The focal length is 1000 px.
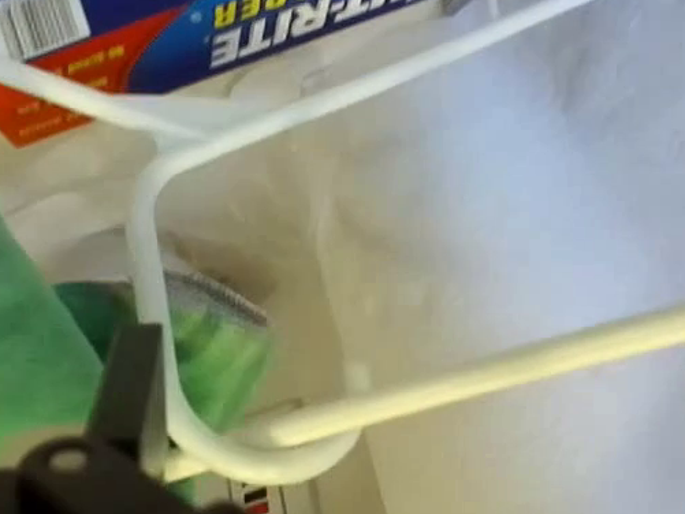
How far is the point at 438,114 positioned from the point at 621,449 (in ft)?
0.630

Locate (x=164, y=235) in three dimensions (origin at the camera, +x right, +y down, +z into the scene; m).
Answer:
(-0.113, -0.013, 0.627)

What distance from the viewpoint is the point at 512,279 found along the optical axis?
442 mm

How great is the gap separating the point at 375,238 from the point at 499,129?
79mm

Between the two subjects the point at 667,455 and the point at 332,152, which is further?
the point at 332,152

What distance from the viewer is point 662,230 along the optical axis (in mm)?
436

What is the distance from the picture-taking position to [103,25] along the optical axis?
1.417 ft

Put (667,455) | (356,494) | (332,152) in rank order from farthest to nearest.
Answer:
(356,494)
(332,152)
(667,455)

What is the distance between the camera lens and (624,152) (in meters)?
0.459

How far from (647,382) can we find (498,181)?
116 mm

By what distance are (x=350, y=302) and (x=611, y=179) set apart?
139 mm

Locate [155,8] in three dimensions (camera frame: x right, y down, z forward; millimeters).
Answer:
(-82, -108, 430)

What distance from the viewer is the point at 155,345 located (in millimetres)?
145

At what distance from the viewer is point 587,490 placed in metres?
0.392

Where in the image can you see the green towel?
(6,352)

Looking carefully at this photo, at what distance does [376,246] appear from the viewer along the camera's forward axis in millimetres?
494

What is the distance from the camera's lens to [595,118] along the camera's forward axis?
47.2 cm

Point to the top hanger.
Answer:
(599,347)

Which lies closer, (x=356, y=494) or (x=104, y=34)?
(x=104, y=34)
